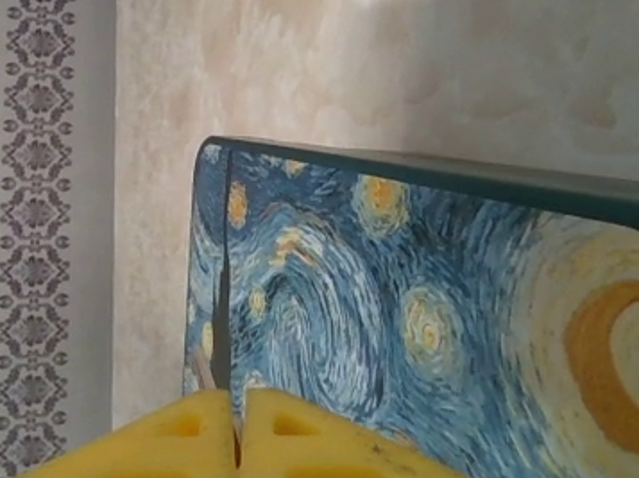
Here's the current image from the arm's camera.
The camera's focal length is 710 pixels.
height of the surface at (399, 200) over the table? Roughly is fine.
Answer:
8 cm.
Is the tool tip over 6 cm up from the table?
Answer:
Yes.
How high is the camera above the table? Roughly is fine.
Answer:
15 cm.
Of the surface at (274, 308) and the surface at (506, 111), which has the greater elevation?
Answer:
The surface at (274, 308).
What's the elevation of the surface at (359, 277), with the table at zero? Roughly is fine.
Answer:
8 cm.
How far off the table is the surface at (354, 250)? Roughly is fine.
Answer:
8 cm.
